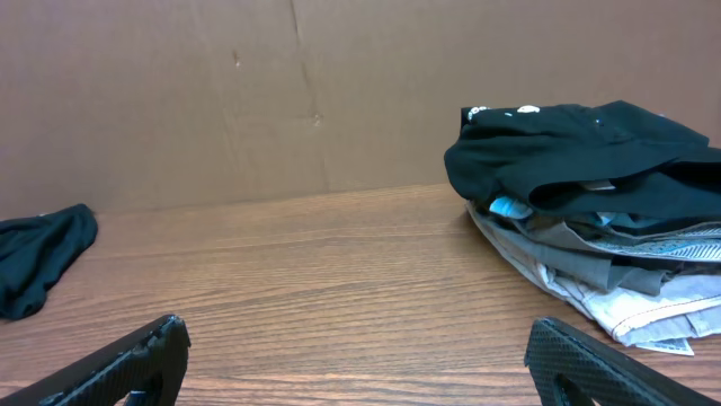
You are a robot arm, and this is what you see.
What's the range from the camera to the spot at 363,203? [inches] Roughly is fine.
23 in

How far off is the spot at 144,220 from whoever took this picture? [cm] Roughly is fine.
65 cm

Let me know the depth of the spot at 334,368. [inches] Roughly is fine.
12 in

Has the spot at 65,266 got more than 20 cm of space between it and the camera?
yes

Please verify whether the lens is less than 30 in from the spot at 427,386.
yes

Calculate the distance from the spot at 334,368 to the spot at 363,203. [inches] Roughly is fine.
12 in

